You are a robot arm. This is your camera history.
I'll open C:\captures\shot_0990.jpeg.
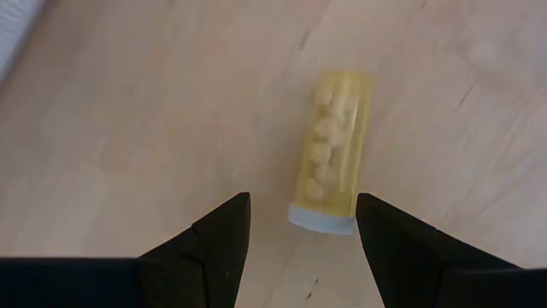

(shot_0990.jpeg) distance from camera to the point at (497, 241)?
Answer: approximately 0.123 m
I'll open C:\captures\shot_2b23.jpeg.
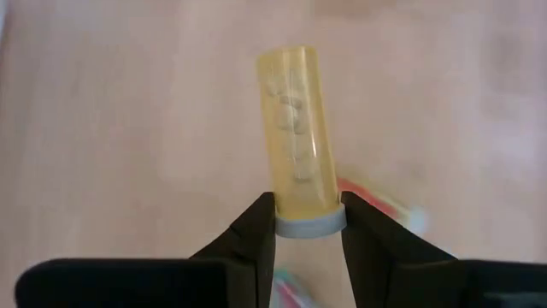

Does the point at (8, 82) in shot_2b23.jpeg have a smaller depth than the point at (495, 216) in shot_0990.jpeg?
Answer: no
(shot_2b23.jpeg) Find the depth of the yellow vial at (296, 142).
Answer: approximately 0.098 m
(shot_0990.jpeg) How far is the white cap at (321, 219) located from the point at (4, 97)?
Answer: approximately 0.147 m
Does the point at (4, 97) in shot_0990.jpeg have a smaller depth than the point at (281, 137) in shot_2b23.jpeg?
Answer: no
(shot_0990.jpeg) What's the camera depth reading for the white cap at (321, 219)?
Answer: approximately 0.111 m
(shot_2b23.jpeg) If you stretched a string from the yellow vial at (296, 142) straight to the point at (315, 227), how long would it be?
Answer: approximately 0.030 m
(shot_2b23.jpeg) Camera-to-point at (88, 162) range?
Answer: approximately 0.188 m
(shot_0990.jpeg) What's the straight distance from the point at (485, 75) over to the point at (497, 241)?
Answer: approximately 0.075 m
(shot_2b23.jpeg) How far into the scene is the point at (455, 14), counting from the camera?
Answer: approximately 0.219 m
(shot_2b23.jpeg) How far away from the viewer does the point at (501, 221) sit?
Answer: approximately 0.209 m
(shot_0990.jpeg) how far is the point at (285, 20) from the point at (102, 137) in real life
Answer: approximately 0.099 m
